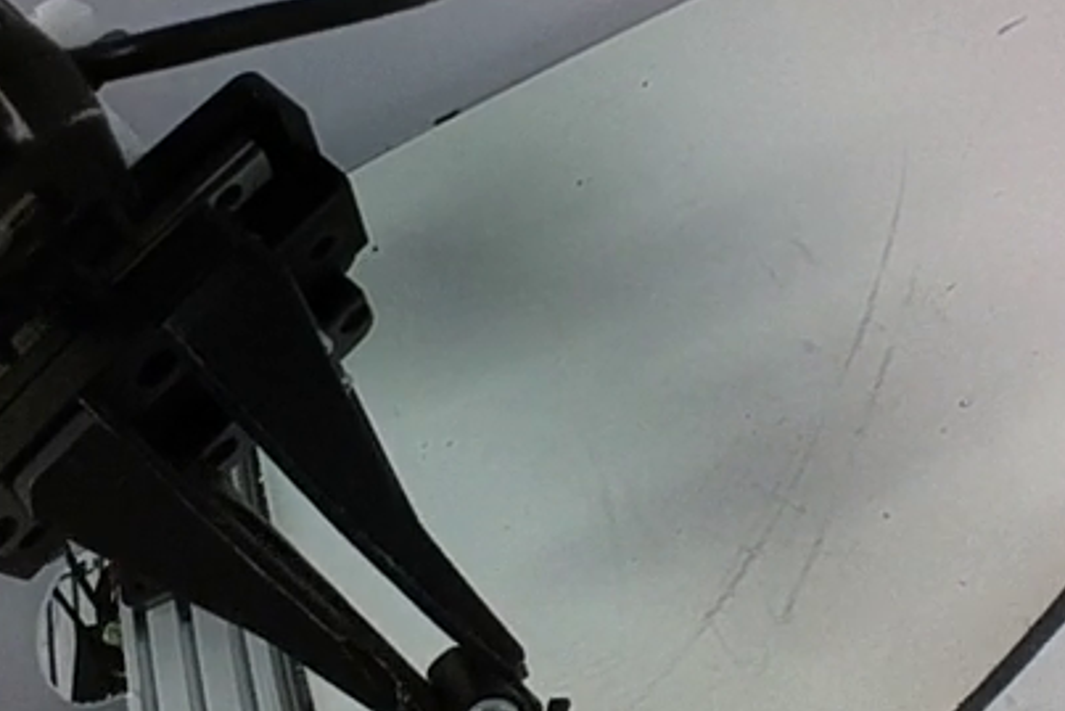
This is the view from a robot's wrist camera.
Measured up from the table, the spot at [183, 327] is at 0.287 metres.
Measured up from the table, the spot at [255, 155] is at 0.286 metres.
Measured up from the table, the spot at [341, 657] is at 0.253 metres.
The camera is 0.377 metres above the table.
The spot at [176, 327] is 0.288 metres above the table.
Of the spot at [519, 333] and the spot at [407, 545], the spot at [519, 333] is lower.
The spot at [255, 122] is 0.289 metres above the table.
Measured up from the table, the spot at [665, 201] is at 0.000 metres.
